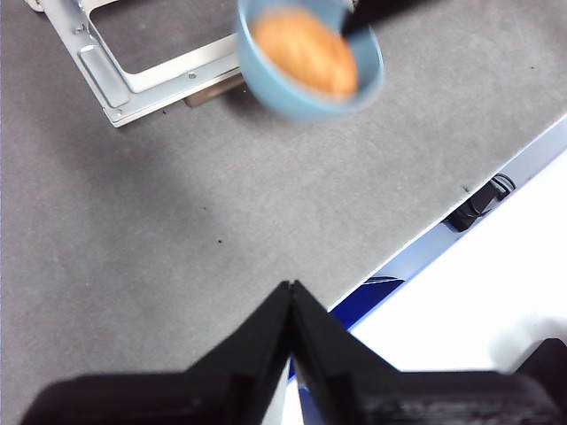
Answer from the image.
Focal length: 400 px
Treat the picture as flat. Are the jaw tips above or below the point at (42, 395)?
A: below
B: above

B

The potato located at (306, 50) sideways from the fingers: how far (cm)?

1.1 cm to the right

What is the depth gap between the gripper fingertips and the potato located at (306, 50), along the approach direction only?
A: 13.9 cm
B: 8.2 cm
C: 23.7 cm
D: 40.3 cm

C

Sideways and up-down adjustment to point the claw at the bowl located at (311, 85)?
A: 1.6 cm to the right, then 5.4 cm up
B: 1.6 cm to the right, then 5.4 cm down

A

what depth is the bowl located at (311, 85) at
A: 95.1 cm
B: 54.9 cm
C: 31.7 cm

C

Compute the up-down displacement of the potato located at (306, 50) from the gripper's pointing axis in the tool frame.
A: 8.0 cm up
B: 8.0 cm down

A

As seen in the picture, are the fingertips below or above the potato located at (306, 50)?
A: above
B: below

B

